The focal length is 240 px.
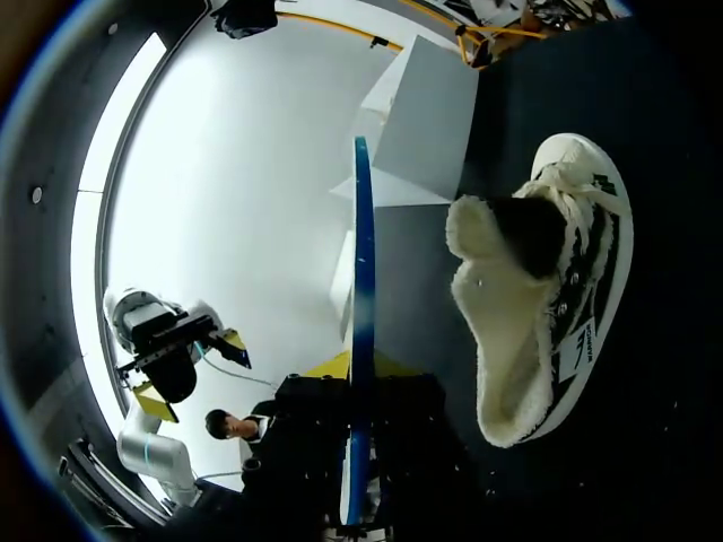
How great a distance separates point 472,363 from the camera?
232mm

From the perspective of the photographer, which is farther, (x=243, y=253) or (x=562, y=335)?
(x=243, y=253)

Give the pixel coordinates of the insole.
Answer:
(358, 294)

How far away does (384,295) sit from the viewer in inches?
19.33

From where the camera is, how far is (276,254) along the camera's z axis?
1440 millimetres

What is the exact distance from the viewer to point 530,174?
0.667 ft

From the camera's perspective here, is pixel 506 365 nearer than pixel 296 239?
Yes

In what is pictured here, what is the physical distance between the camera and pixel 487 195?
27.0 cm

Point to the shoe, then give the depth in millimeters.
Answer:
[542, 328], 87 millimeters

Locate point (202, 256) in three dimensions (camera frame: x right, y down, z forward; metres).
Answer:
(-1.034, -0.076, 1.297)

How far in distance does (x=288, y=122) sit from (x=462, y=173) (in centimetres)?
137.1

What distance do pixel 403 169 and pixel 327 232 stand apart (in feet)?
4.051

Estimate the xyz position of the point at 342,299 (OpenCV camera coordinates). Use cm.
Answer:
(-10.8, 16.8, 128.1)

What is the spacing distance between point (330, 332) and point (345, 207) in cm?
87.7

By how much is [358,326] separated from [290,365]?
1783 mm

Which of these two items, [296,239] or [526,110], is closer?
[526,110]

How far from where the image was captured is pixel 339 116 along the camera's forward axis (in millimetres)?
1335

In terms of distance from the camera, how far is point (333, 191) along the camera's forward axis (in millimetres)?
590

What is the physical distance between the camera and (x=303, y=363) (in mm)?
1662
